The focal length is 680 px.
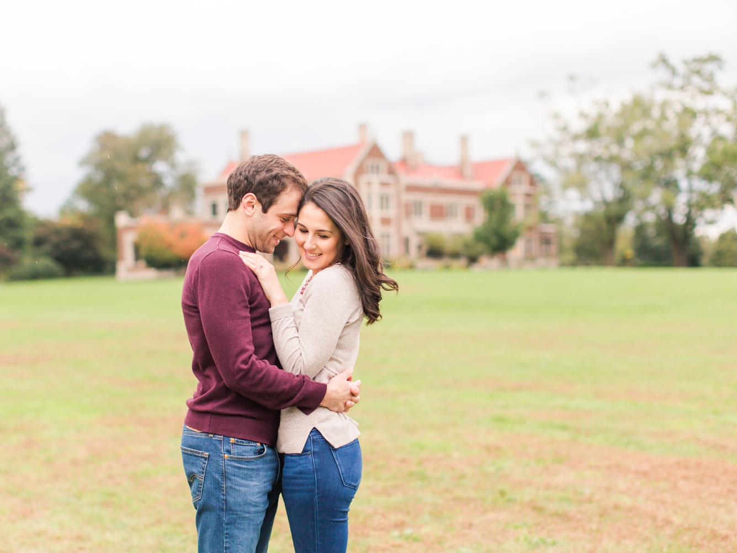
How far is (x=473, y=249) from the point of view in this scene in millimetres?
51140

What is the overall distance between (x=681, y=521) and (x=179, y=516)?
361cm

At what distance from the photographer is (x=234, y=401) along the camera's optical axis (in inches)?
92.7

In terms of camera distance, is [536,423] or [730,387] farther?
[730,387]

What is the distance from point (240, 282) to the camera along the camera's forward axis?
226 cm

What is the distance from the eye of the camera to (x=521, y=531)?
15.2ft

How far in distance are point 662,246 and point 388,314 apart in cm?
3335

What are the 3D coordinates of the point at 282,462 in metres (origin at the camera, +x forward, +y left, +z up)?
(2.48, 0.32, -0.68)

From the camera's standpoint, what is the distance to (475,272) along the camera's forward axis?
1600 inches

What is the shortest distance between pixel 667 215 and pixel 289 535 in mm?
41944

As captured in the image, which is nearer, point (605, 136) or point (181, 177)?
point (605, 136)

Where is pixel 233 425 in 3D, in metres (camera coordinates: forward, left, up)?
(2.34, 0.47, -0.52)

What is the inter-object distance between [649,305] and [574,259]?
4138cm

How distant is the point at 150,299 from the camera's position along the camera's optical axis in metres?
27.3

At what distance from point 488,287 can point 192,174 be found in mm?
47426

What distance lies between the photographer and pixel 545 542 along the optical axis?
443 cm

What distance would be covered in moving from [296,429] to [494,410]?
6.44 m

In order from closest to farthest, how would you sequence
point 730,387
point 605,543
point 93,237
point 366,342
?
point 605,543 < point 730,387 < point 366,342 < point 93,237

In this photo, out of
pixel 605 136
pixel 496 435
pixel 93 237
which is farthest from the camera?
pixel 93 237

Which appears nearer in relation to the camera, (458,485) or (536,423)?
(458,485)

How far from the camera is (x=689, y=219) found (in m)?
39.1

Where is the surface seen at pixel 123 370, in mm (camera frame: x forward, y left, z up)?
(11743, 4249, -1637)

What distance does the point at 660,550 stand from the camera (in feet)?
14.0
